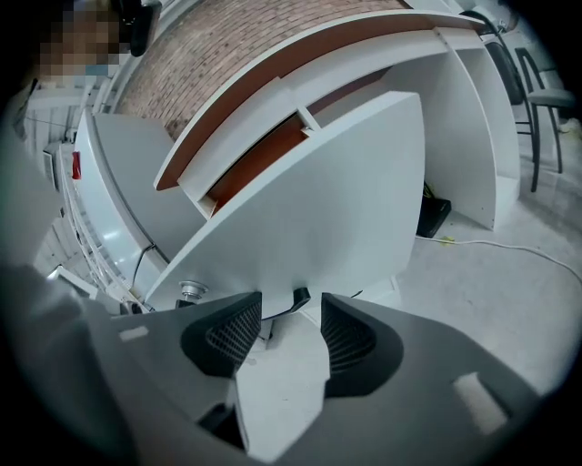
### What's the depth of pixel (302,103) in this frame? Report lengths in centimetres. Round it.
19 centimetres

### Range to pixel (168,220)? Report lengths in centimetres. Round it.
46 centimetres

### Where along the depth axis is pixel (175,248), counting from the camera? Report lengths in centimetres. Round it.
44 centimetres

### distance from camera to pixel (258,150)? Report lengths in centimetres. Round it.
28 centimetres

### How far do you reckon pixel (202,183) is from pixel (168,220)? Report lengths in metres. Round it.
0.36 metres

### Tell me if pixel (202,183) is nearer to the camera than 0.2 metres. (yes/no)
no

